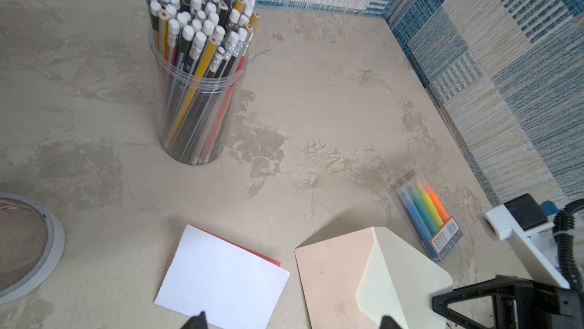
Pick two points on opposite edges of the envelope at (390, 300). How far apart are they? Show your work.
Physical size ≈ 17.4 cm
Edge pixels: (311, 324), (452, 283)
Size in pixels = sqrt((452 - 311)^2 + (324 - 283)^2) = 147 px
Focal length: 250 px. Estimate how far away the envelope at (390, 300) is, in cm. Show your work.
Distance from the camera = focal length * physical size / size in pixels = 250 * 17.4 / 147 = 29.6 cm
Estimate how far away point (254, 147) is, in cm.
37.3
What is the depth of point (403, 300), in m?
0.280
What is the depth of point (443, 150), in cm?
56.8
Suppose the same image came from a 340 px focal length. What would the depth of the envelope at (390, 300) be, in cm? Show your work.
Distance from the camera = focal length * physical size / size in pixels = 340 * 17.4 / 147 = 40.2 cm
